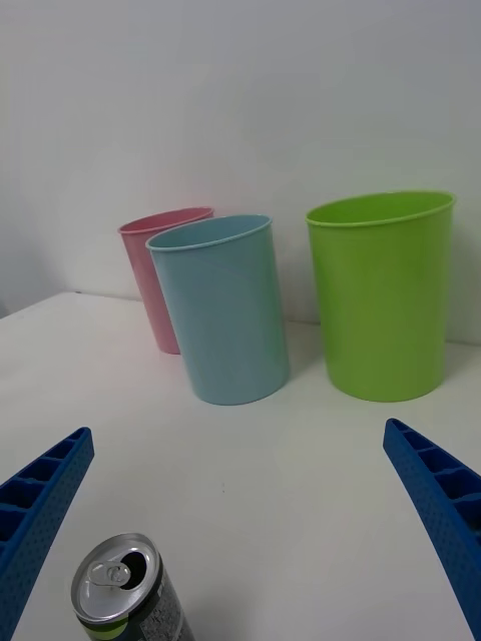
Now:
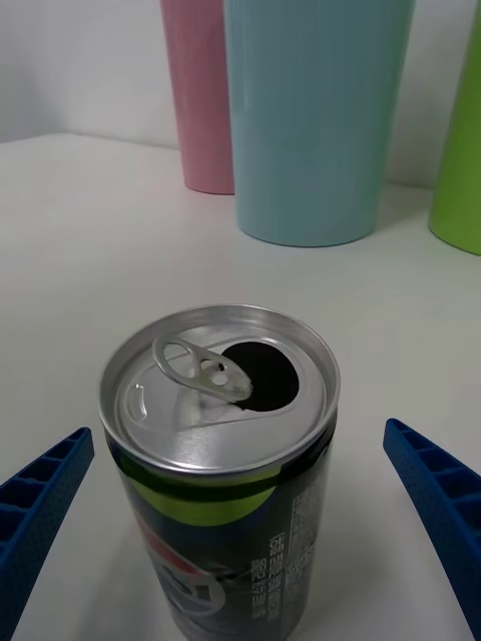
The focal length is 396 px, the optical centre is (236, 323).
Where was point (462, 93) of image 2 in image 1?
[318, 294]
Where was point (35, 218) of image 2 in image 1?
[47, 396]
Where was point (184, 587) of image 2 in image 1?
out of view
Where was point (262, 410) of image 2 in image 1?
[131, 587]
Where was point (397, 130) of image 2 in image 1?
[307, 287]
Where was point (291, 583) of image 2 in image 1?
out of view
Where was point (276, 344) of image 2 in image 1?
[140, 550]
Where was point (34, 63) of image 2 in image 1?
[39, 244]
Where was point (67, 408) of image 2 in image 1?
[73, 564]
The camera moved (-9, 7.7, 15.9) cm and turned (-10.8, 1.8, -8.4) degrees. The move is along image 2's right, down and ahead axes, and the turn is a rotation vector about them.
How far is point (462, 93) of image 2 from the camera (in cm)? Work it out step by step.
Match in image 1: (318, 294)
Lens distortion: small
Without the rotation = (318, 294) rotated by (10.8, -1.8, 8.4) degrees = (316, 230)
Shift in x = 316 - 462 = -146 px
Pixels from centre = 316 - 236 = 80 px
Depth = (focal length * move right - pixels from centre * move ahead) / shift = (396 * (-9) - 80 * 15.9) / (-146) = (-3564 - 1272) / (-146) = -4836 / (-146) = 33.1 cm
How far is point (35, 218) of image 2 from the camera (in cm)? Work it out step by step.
Match in image 1: (47, 396)
Lens distortion: small
Without the rotation = (47, 396) rotated by (10.8, -1.8, 8.4) degrees = (30, 292)
Shift in y = 292 - 218 = 74 px
Pixels from centre = 292 - 323 = -31 px
Depth = (focal length * move down - pixels from centre * move ahead) / shift = (396 * 7.7 - (-31) * 15.9) / 74 = (3049.2 - (-492.9)) / 74 = 3542.1 / 74 = 47.9 cm
